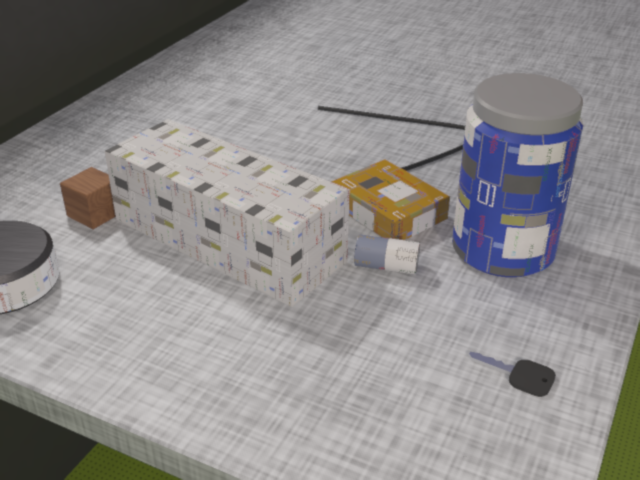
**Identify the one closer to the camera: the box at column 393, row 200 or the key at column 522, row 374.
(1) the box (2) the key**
(2)

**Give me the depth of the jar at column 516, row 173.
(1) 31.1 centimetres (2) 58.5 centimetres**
(2)

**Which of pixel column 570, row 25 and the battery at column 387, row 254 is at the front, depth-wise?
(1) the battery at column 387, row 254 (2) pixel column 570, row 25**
(1)

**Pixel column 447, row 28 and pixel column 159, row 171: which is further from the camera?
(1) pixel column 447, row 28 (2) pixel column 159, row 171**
(1)

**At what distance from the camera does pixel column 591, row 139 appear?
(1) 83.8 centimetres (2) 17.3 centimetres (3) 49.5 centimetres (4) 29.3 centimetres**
(1)

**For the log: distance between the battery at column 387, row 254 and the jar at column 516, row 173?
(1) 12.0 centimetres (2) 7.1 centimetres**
(1)

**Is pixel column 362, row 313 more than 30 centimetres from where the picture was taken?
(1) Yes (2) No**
(1)

